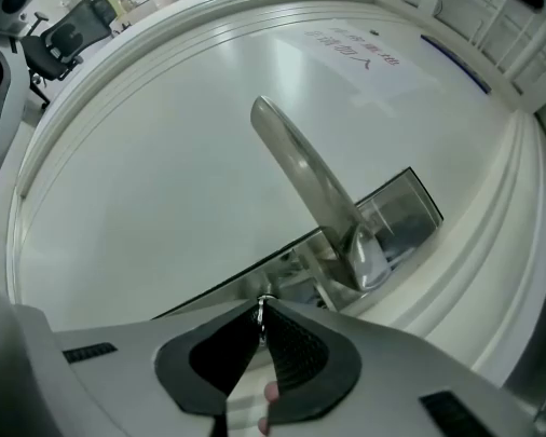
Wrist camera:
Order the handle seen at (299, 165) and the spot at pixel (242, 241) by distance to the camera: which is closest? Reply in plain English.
Going with the handle seen at (299, 165).
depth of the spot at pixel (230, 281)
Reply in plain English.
13.8 cm.
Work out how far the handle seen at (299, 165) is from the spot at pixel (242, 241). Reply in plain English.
Estimated: 8.8 cm.
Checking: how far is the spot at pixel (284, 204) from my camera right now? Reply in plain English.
The camera is 15.1 cm from the spot at pixel (284, 204).
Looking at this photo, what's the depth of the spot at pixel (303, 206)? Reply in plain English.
About 14.9 cm.
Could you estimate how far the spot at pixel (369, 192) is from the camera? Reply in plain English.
Close to 14.7 cm.
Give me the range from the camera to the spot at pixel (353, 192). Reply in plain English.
It's 14.8 cm away.
